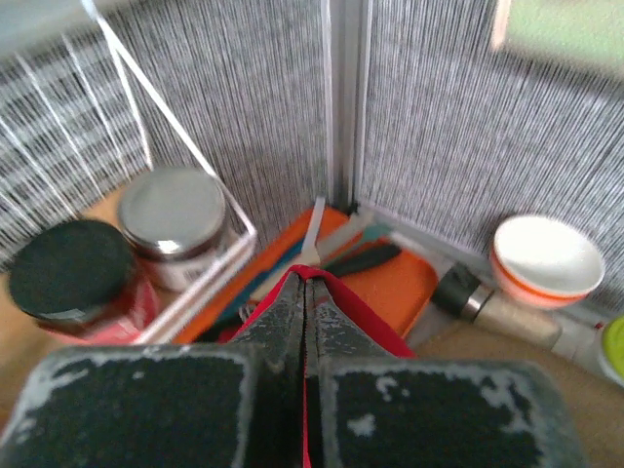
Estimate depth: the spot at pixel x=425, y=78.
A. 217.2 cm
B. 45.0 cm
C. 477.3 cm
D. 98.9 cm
B
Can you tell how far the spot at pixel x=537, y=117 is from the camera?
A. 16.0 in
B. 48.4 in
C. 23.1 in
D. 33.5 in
A
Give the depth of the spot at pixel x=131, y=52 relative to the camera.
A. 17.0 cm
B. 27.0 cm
B
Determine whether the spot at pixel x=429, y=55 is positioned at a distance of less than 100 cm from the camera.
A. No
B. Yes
B
